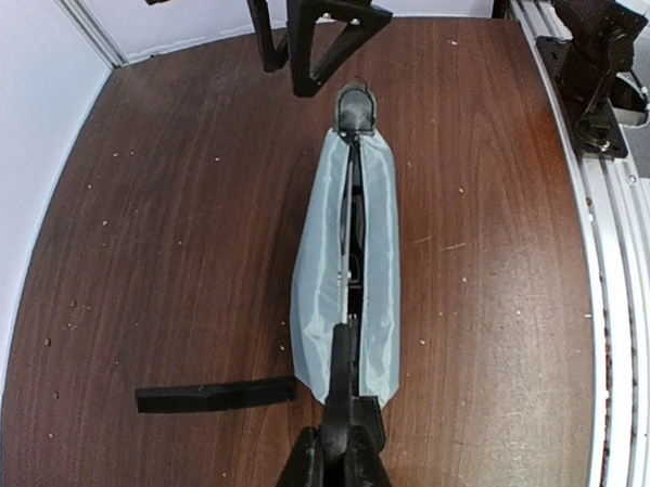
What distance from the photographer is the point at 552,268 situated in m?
0.28

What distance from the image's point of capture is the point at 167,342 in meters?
0.33

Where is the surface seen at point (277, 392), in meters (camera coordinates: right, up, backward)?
(-0.041, -0.126, -0.292)

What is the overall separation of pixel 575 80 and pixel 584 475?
15.43 inches

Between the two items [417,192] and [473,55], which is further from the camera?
[473,55]

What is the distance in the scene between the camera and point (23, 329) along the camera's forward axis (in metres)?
0.38

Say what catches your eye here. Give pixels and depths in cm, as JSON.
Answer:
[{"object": "comb", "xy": [217, 396], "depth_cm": 30.0}, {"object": "open grey pouch", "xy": [381, 254], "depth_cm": 23.3}]

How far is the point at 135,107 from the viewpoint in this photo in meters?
0.49

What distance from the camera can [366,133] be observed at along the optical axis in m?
0.26

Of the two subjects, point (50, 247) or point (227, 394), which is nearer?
point (227, 394)

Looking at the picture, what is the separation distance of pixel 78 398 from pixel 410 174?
441 mm

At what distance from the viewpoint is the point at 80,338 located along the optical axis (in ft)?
1.17

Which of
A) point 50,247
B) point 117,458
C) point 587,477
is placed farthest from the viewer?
point 50,247

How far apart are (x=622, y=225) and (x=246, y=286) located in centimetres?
37.6

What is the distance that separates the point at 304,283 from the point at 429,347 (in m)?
0.13

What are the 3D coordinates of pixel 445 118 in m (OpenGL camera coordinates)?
(0.129, 0.135, -0.365)

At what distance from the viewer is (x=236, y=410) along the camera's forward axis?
0.29 metres

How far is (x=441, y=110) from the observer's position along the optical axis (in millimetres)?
370
